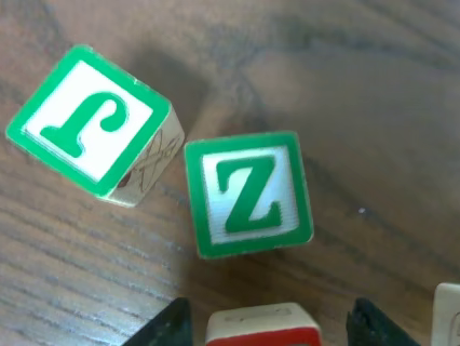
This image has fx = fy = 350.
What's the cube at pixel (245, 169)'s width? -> 2.9cm
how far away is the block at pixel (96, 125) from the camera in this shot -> 8.6cm
